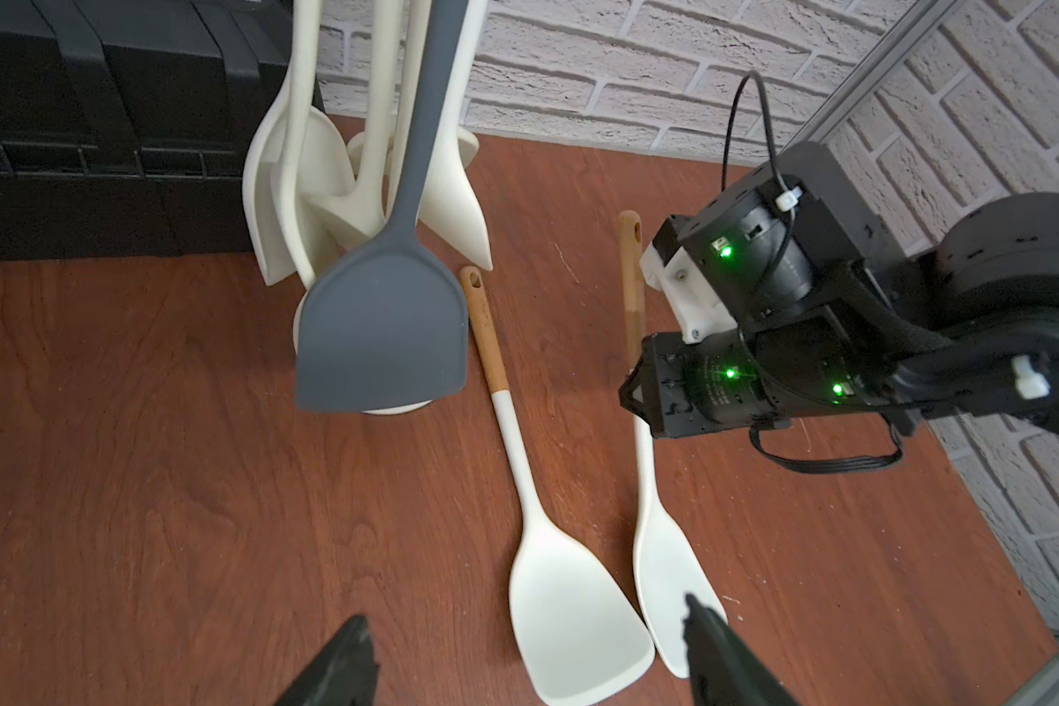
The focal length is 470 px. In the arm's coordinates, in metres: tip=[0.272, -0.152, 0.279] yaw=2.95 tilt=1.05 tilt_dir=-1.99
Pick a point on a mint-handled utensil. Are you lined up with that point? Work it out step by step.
Mint-handled utensil: at (385, 304)
Going straight down, the gripper lands at: (390, 648)
Offset right in the picture ≈ -0.041 m
Offset up in the picture ≈ 0.142 m
Picture right, in the arm's axes = (cos(yaw), sin(yaw)) = (cos(2.95), sin(2.95)) = (-0.982, 0.190)
Picture up, in the arm's axes = (-sin(yaw), cos(yaw)) = (-0.190, -0.982)
Move = offset right × picture right + offset up × picture up = -0.041 × (-0.982, 0.190) + 0.142 × (-0.190, -0.982) = (0.013, -0.147) m
New position = tip + move = (0.272, -0.152) + (0.013, -0.147) = (0.285, -0.299) m
Length of the move = √(0.013² + (-0.147)²) = 0.148 m
Lined up (within 0.02 m)? 0.148 ≥ 0.02, so no
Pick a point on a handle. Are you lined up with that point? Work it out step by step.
Handle: at (497, 365)
Going straight down, the gripper lands at: (390, 648)
Offset right in the picture ≈ 0.059 m
Offset up in the picture ≈ 0.204 m
Picture right, in the arm's axes = (cos(yaw), sin(yaw)) = (cos(2.95), sin(2.95)) = (-0.982, 0.190)
Picture up, in the arm's axes = (-sin(yaw), cos(yaw)) = (-0.190, -0.982)
Move = offset right × picture right + offset up × picture up = 0.059 × (-0.982, 0.190) + 0.204 × (-0.190, -0.982) = (-0.097, -0.189) m
New position = tip + move = (0.272, -0.152) + (-0.097, -0.189) = (0.175, -0.341) m
Length of the move = √((-0.097)² + (-0.189)²) = 0.212 m
Lined up (within 0.02 m)? 0.212 ≥ 0.02, so no
